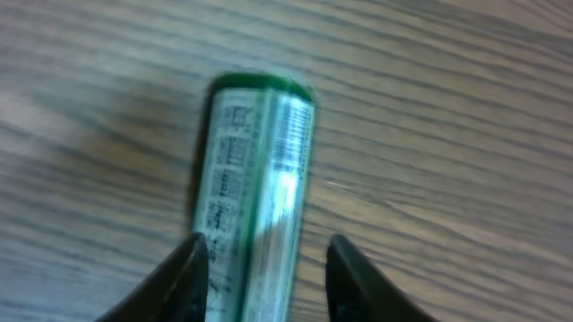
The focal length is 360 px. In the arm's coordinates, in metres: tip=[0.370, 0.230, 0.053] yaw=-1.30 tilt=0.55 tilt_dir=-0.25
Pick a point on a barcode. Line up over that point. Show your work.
Barcode: pixel (294, 113)
Going straight down, the gripper lands at: (248, 235)
Offset right in the image ≈ 0.017 m
Offset up in the image ≈ 0.039 m
Image right, in the arm's axes = (cos(yaw), sin(yaw)) = (cos(-1.30), sin(-1.30)) = (0.267, -0.964)
Image up, in the arm's axes = (-sin(yaw), cos(yaw)) = (0.964, 0.267)
Move = offset right * image right + offset up * image up = 0.017 * (0.267, -0.964) + 0.039 * (0.964, 0.267) = (0.042, -0.006) m
Target = tip + move = (0.370, 0.230) + (0.042, -0.006) = (0.412, 0.224) m
Length of the move = sqrt(0.042^2 + (-0.006)^2) = 0.042 m
Lined up before the move (within 0.02 m)? 0.042 >= 0.02, so no
